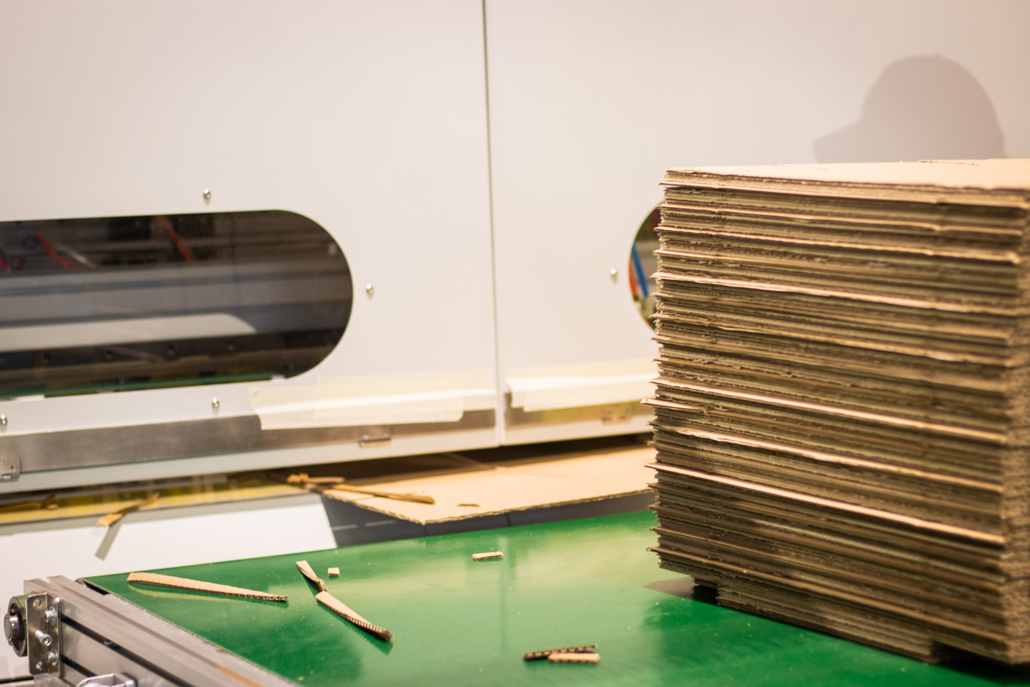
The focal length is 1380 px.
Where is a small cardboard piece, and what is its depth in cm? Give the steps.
Pixel: (202, 585)
Endpoints: (130, 575), (286, 597)
Size in the image = √((286 - 130)² + (597 - 575)²) = 158 px
True size ≈ 12.1 cm
Depth = focal length · true size / size in the image = 1380 · 12.1 / 158 = 105.7 cm
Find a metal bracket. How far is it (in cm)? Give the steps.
Pixel: (43, 634)
Endpoints: (41, 593), (46, 674)
Size in the image = √((46 - 41)² + (674 - 593)²) = 81 px
True size ≈ 6.0 cm
Depth = focal length · true size / size in the image = 1380 · 6.0 / 81 = 102.2 cm
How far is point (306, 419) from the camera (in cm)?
124.7
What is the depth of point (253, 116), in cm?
121.7
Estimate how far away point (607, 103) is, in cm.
132.8
